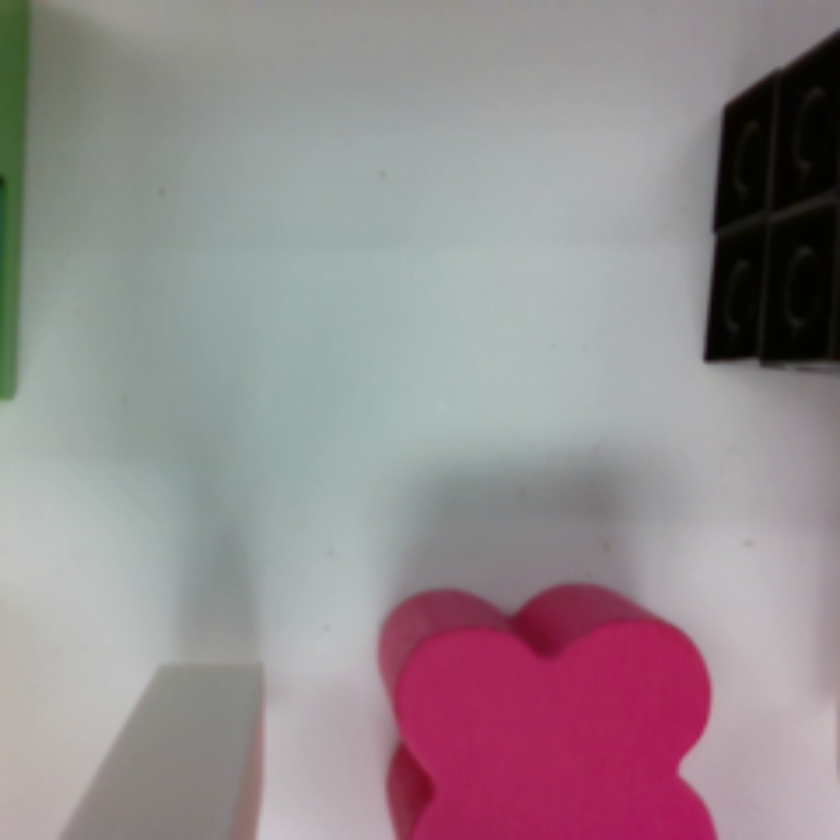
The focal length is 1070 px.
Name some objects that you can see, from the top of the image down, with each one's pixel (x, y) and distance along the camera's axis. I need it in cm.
1. black cube block: [747, 138], 15.1 cm
2. black cube block: [740, 267], 15.1 cm
3. pink flower-shaped block: [575, 715], 13.6 cm

